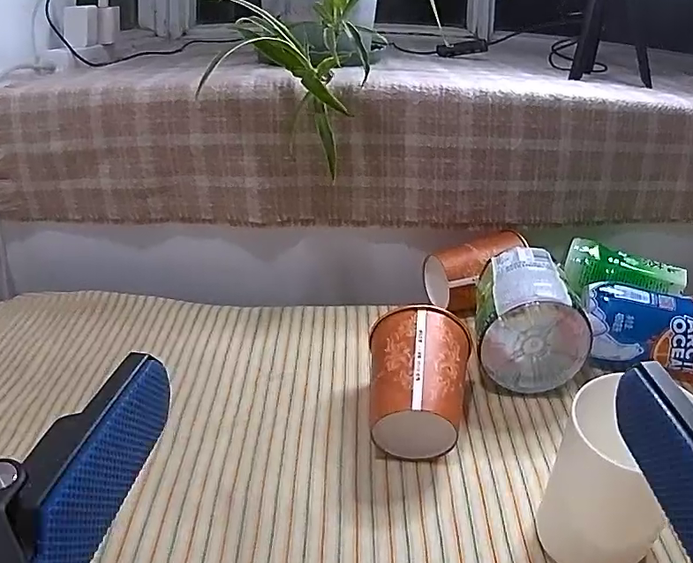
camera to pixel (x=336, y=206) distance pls 487 mm
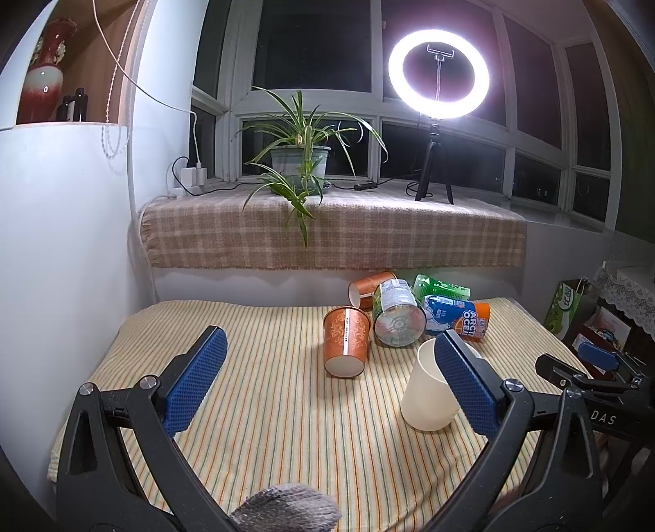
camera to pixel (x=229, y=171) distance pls 1078 mm
